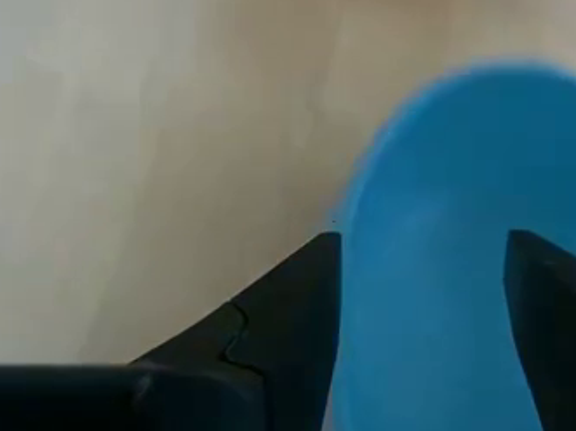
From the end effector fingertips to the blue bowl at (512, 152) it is 10.5 cm.
